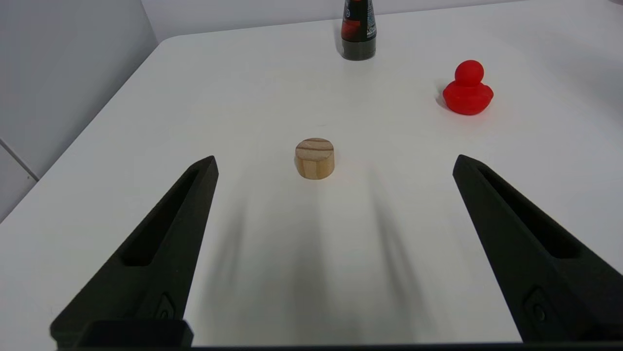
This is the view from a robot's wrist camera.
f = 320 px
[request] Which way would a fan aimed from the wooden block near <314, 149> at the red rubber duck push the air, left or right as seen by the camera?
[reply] Right.
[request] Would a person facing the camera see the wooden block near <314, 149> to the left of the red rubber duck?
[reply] No.
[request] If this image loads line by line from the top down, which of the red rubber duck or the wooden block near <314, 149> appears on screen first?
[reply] The red rubber duck.
